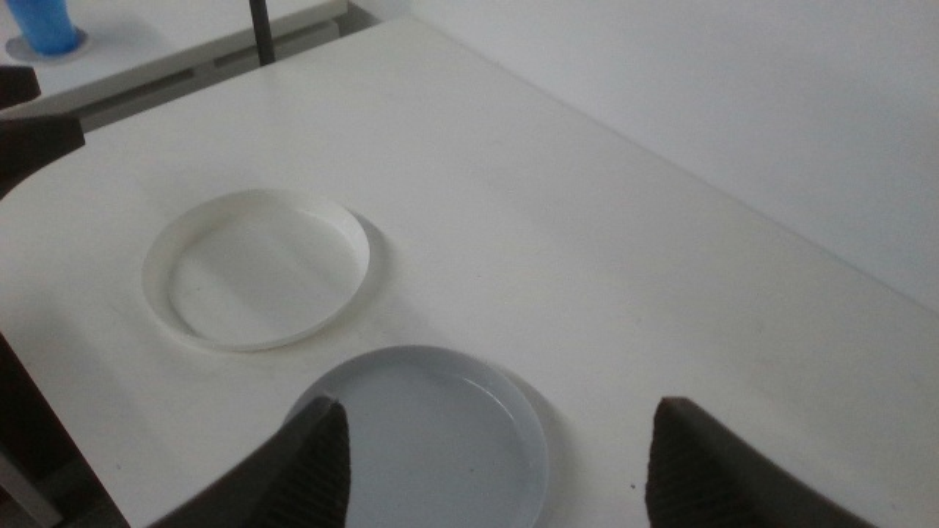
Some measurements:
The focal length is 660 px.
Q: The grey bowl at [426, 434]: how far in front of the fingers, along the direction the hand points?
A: Around 31.4 cm to go.
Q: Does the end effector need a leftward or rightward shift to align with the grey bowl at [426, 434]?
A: left
